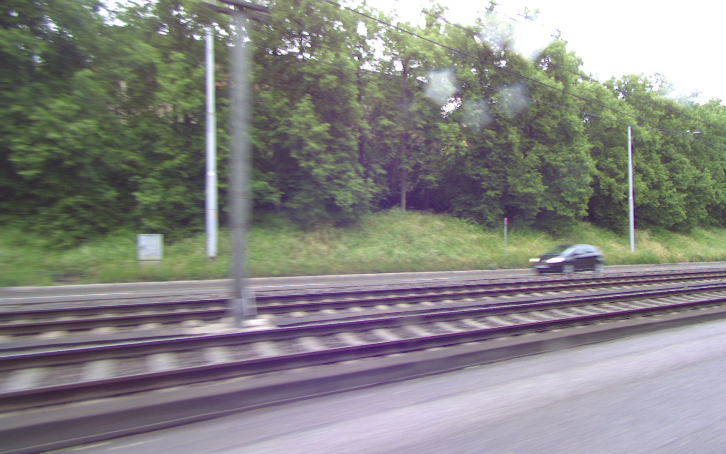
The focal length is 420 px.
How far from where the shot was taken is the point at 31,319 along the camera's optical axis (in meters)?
7.65

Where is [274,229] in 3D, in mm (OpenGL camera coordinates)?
(-4615, -152, -22107)

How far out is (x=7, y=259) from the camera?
15.0 meters

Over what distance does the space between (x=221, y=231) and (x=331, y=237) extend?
5601 mm

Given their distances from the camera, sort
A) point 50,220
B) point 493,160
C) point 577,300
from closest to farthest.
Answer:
point 577,300
point 50,220
point 493,160

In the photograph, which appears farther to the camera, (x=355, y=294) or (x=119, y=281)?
(x=119, y=281)

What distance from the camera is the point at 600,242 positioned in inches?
1322

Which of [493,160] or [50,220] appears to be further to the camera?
[493,160]

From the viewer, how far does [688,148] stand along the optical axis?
160 ft

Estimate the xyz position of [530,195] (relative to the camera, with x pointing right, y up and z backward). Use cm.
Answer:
(1217, 215, -3032)

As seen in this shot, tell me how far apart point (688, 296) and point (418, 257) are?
1275 cm

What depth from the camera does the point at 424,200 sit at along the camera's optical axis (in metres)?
38.5

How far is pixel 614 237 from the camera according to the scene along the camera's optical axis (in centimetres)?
3611

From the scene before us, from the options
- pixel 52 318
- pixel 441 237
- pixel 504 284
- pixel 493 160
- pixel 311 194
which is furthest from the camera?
pixel 493 160

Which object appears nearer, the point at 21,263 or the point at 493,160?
the point at 21,263

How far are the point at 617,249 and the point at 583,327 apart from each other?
100ft

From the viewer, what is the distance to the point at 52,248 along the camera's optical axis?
53.3ft

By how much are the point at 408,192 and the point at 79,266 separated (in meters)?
30.0

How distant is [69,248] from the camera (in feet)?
54.4

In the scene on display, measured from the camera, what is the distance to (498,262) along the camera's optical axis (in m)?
25.1

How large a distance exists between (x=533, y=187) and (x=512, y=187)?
4.60 ft

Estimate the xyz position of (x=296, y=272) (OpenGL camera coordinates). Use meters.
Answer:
(-2.95, -1.95, -18.75)

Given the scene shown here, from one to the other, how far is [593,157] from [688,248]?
1305 centimetres
